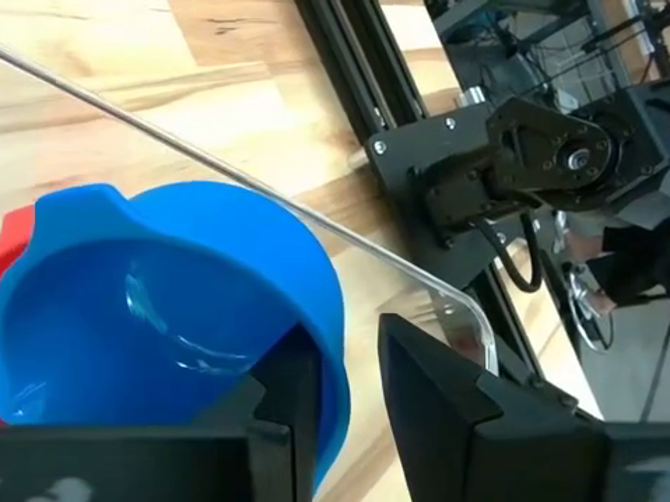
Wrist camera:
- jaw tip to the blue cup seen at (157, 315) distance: 54 millimeters.
